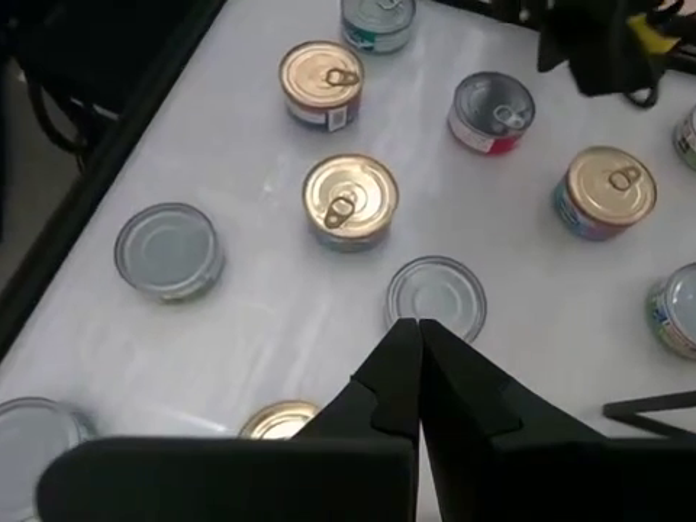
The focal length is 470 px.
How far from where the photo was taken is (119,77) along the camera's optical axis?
84.7 cm

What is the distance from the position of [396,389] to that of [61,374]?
0.415 m

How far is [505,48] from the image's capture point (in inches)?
21.79

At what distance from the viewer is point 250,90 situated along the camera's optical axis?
0.518 meters

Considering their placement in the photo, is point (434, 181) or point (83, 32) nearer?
point (434, 181)

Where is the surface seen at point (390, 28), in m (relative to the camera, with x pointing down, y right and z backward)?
(-0.260, 0.048, -0.523)

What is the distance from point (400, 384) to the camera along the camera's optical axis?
0.073 meters

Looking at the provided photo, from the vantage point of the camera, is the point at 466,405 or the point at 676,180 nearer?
the point at 466,405

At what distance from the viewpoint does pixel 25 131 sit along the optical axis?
145.1cm

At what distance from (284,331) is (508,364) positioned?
199 millimetres

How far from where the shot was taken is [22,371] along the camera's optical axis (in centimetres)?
39.8

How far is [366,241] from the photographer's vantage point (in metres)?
0.421

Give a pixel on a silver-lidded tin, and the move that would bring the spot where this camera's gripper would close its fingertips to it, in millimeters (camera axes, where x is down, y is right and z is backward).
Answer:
(437, 296), offset (10, 60, -287)

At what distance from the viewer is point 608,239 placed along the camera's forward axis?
0.453 m

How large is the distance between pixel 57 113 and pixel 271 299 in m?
1.156

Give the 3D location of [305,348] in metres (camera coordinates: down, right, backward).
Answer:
(0.076, -0.036, -0.410)

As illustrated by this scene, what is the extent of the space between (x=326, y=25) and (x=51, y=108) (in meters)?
1.019

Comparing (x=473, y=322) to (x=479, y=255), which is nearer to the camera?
(x=473, y=322)
